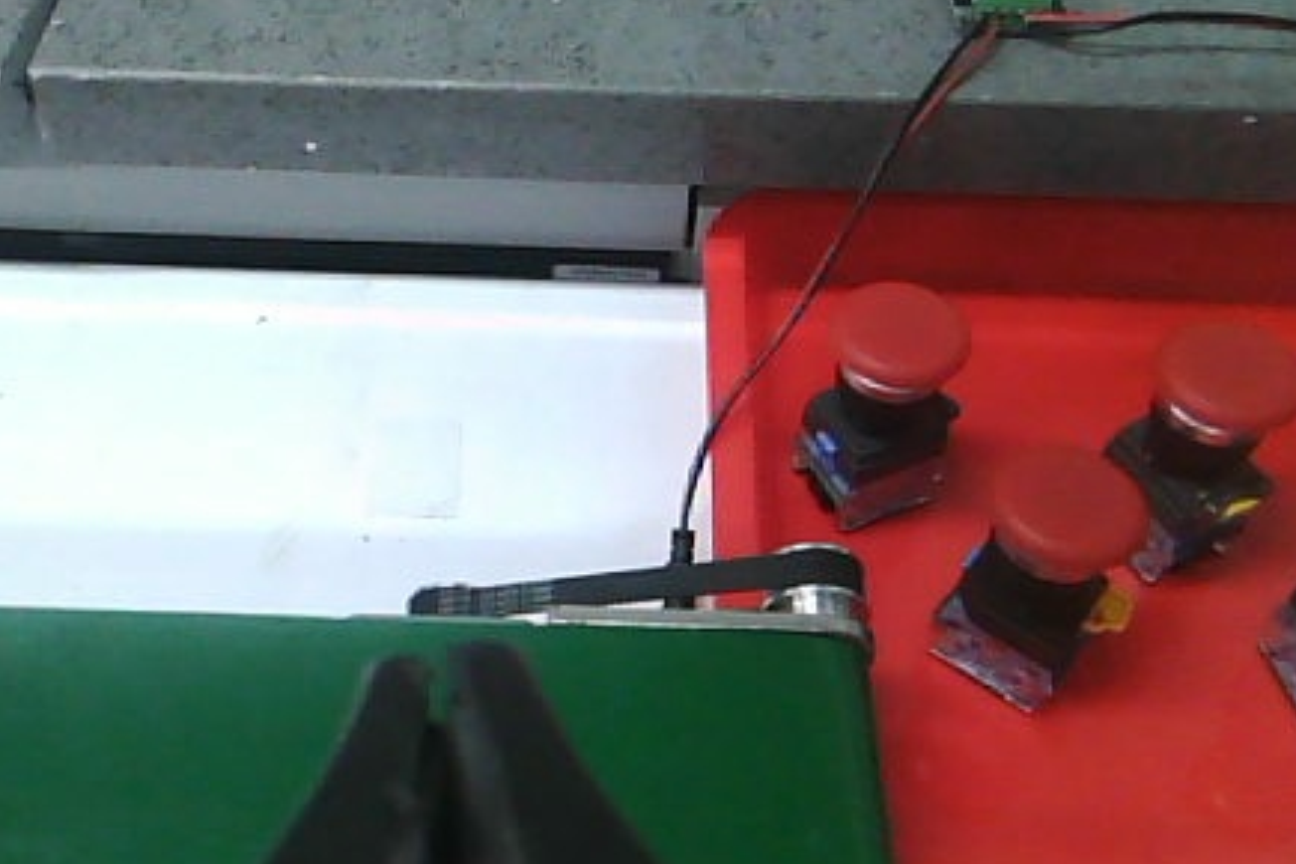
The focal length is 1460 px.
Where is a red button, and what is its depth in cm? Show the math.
Position in the image: (1074, 516)
Edges: (1012, 459), (1115, 562)
Apparent span = √((1115 − 1012)² + (562 − 459)²) = 146 px
True span ≈ 3.4 cm
Depth = focal length × true span ÷ apparent span = 1460 × 3.4 ÷ 146 = 34.0 cm
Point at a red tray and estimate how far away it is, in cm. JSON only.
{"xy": [1166, 802], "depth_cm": 39.0}
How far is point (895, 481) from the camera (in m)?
0.441
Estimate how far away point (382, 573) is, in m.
0.456
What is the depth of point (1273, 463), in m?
0.462
